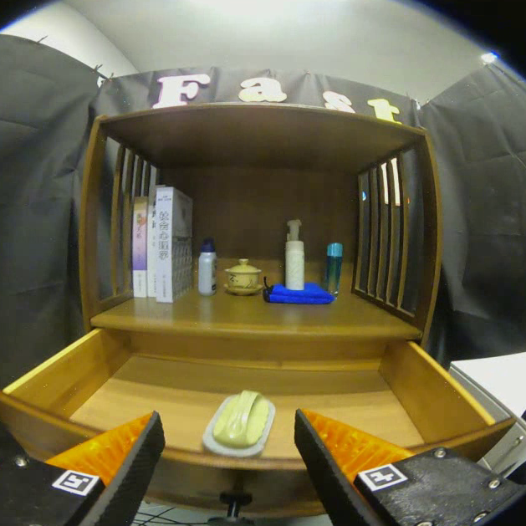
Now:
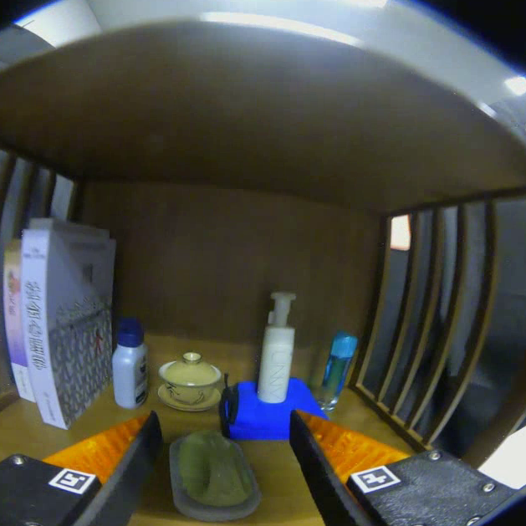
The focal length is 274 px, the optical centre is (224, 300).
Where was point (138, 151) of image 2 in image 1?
[205, 150]
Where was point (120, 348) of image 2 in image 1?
[202, 253]
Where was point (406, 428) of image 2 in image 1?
[384, 298]
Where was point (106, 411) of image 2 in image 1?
[193, 296]
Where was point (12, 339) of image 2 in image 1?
[137, 253]
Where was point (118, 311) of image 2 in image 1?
[195, 238]
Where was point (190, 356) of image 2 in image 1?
[242, 260]
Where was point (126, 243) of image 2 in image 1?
[196, 203]
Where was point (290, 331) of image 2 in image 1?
[300, 243]
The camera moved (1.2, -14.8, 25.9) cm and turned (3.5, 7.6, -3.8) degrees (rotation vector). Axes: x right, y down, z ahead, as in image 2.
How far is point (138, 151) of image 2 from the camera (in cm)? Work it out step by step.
Same point in image 1: (205, 150)
Lens distortion: too large to triangulate
Depth ≈ 25.3 cm
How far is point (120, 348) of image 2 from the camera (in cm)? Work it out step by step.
Same point in image 1: (202, 253)
Lens distortion: too large to triangulate
Depth ≈ 30.3 cm
